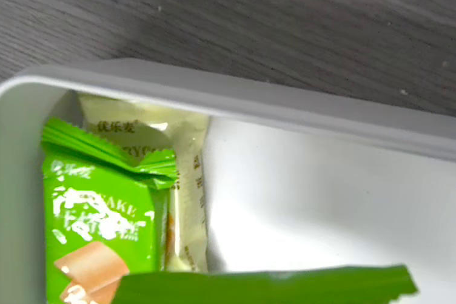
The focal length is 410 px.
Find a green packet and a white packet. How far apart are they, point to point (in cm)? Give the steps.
Green packet: at (107, 194), depth ≈ 14.0 cm
White packet: at (144, 126), depth ≈ 14.9 cm
Gap across the image ≈ 2.4 cm
Depth gap = 14.9 − 14.0 = 0.9 cm
Straight-line distance = √(gap across the image² + depth gap²) = √(2.4² + 0.9²) = 2.6 cm
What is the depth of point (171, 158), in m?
0.141
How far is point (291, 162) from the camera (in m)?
0.167
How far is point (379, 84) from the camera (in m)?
0.156
